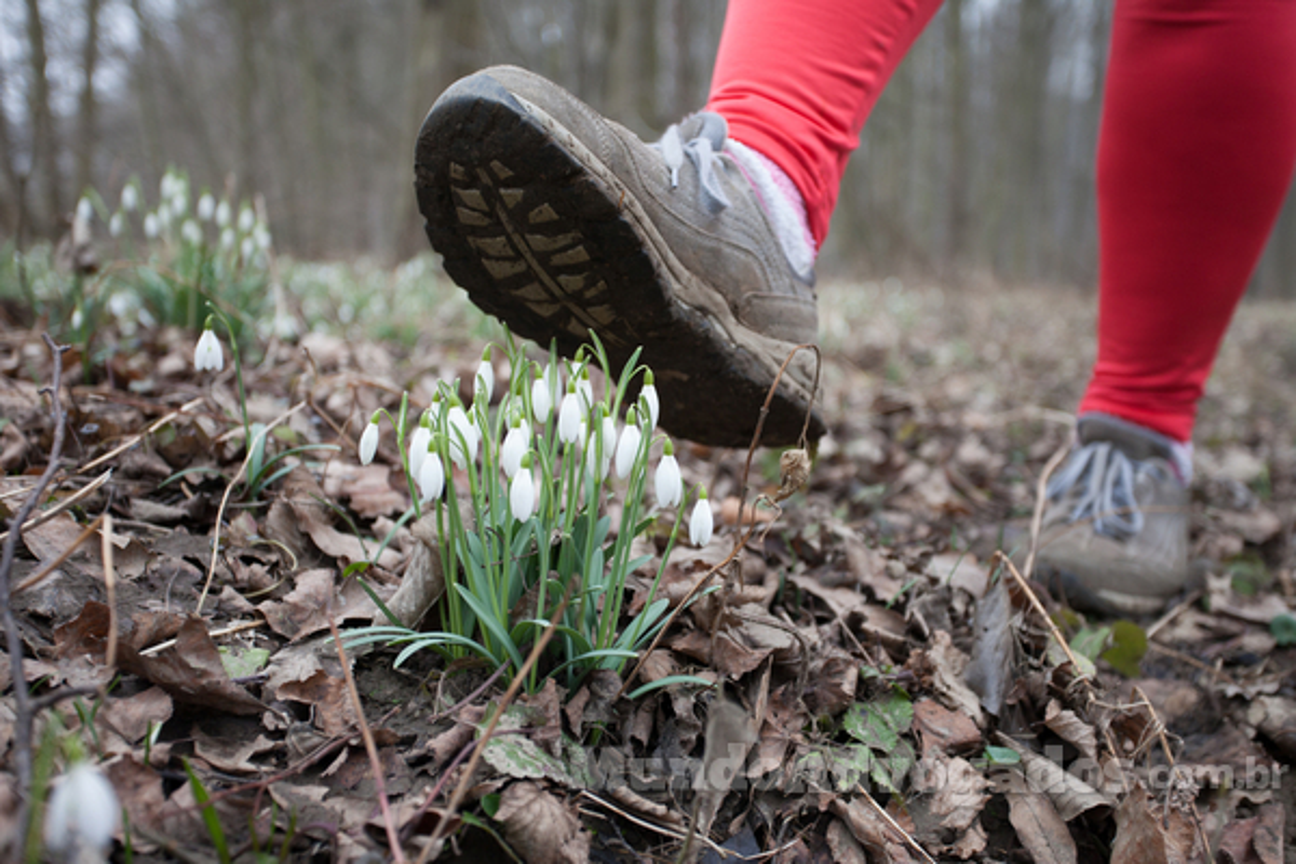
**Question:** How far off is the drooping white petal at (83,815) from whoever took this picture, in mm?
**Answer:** 251 mm

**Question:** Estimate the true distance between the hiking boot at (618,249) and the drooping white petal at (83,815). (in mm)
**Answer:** 277 mm

